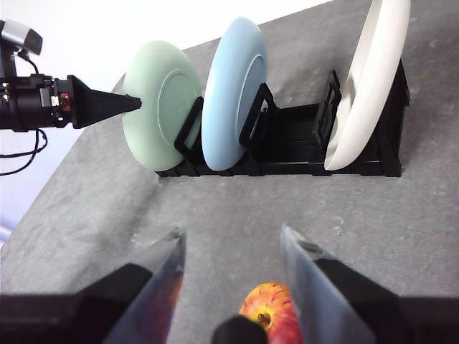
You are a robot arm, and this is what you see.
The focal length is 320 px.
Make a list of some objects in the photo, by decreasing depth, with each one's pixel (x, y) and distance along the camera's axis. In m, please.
1. black dish rack: [276, 140]; 0.481 m
2. green plate: [166, 83]; 0.468 m
3. light blue plate: [238, 69]; 0.350 m
4. red and yellow apple: [270, 305]; 0.283 m
5. white plate: [366, 91]; 0.252 m

